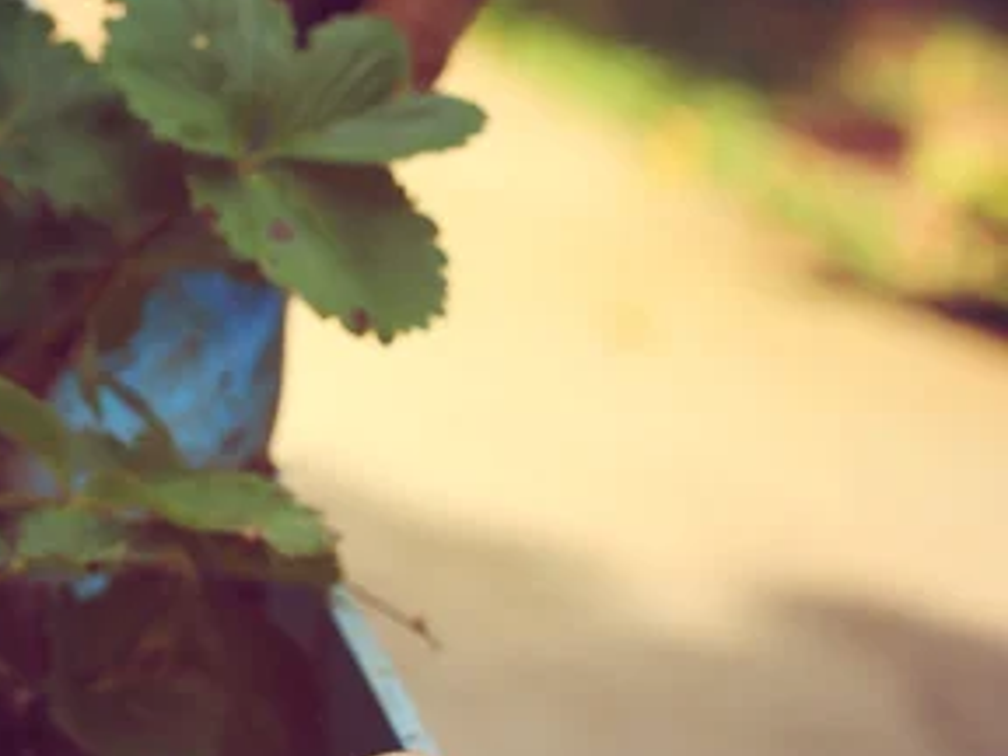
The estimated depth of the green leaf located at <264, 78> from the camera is 65 centimetres.
